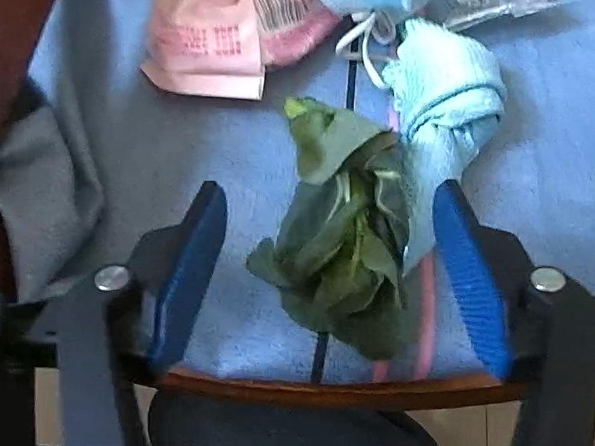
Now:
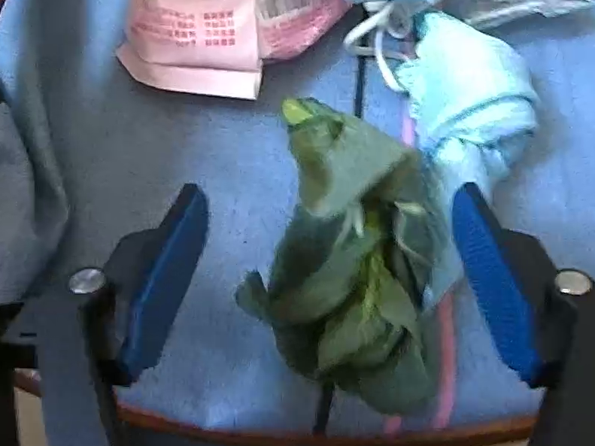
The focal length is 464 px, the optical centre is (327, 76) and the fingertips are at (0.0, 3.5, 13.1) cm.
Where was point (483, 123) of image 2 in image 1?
[453, 109]
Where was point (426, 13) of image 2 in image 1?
[407, 20]
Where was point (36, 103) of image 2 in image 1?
[72, 108]
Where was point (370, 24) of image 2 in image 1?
[357, 32]
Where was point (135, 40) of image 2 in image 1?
[156, 54]
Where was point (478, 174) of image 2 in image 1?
[450, 154]
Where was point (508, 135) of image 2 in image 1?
[477, 118]
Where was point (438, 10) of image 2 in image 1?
[418, 17]
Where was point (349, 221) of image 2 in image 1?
[340, 193]
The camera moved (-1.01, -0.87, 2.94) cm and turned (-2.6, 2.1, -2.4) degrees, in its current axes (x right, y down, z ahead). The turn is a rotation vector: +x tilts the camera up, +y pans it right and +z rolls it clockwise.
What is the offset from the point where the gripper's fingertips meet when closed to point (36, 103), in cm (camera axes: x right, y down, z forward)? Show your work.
Match in image 1: (72, 108)
Lens distortion: significant, but it mostly cancels in the depth
Without the rotation = (72, 108) rotated by (2.6, -2.1, 2.4) degrees = (49, 76)
Disparity in y = 76 - 103 = -27 px
Pixels from centre = 76 - 76 = 0 px
Depth = (focal length * move down - pixels from centre * move ahead) / disparity = (464 * (-0.87) - 0 * 2.94) / (-27) = (-403.68 - 0) / (-27) = -403.68 / (-27) = 15.0 cm
Right of the camera: about -11.0 cm
Down from the camera: about 1.0 cm
Offset = (right, down, depth) - fingertips = (-11.0, 1.0, 15.0) - (0.0, 3.5, 13.1) = (-11.0, -2.5, 1.9) cm
Between the fingers? no
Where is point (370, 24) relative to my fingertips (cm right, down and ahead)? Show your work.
Match in image 1: (357, 32)
Lens distortion: small
Without the rotation = (357, 32) rotated by (2.6, -2.1, 2.4) degrees = (342, 12)
Disparity in x = 342 - 370 = -28 px
Pixels from centre = 342 - 327 = 15 px
Depth = (focal length * move right - pixels from centre * move ahead) / disparity = (464 * (-1.01) - 15 * 2.94) / (-28) = (-468.64 - 44.1) / (-28) = -512.74 / (-28) = 18.3 cm
Right of the camera = (x - centre x) * depth / focal length = (370 - 327) * 18.3 / 464 = 1.7 cm
Down from the camera = (y - centre y) * depth / focal length = (24 - 76) * 18.3 / 464 = -2.1 cm
Offset = (right, down, depth) - fingertips = (1.7, -2.1, 18.3) - (0.0, 3.5, 13.1) = (1.7, -5.6, 5.2) cm
Between the fingers? no
